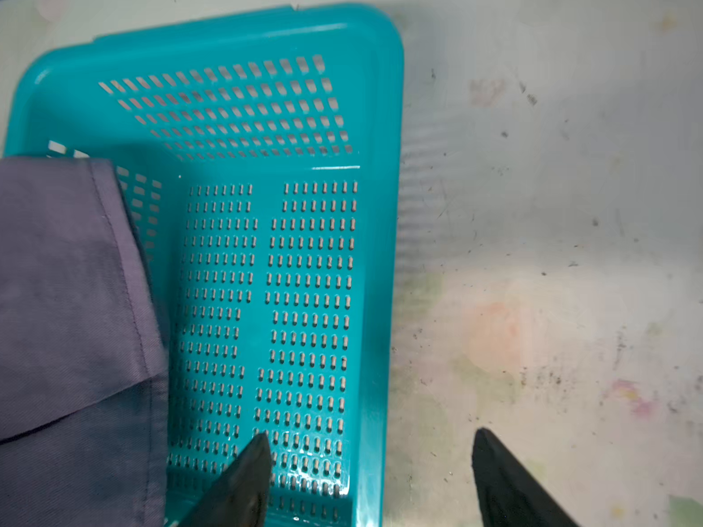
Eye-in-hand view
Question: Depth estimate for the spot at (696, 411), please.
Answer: Its depth is about 18.1 cm.

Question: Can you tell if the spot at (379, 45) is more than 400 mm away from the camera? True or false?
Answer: False.

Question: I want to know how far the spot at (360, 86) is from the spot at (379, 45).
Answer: About 3.5 cm.

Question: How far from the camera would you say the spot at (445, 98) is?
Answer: That's 25.1 cm.

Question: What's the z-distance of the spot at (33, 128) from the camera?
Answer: It's 22.0 cm away.

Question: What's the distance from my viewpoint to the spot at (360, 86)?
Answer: The depth is 18.9 cm.

